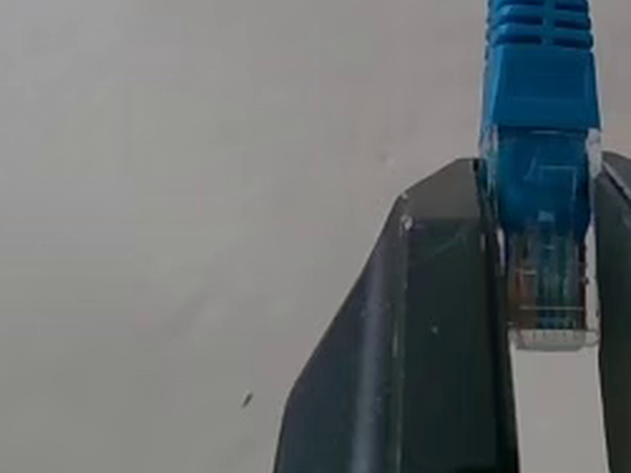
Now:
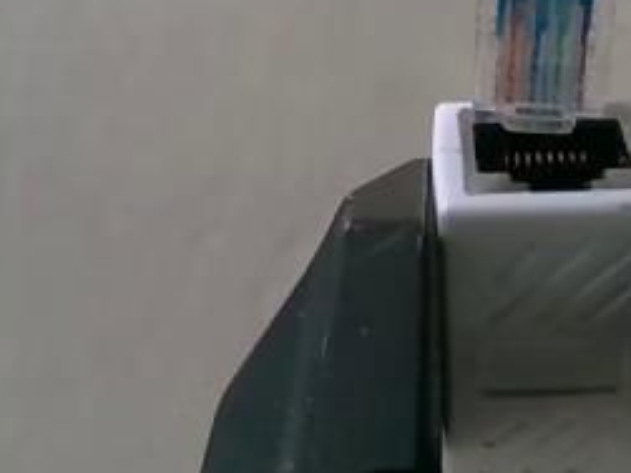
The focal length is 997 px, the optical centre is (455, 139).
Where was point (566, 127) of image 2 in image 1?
moved
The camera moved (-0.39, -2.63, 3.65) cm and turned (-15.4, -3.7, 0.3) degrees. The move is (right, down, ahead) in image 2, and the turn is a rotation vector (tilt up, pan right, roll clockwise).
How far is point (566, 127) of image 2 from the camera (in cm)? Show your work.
In image 1: it moved, so can't triangulate
Depth by eye ≈ 8.7 cm
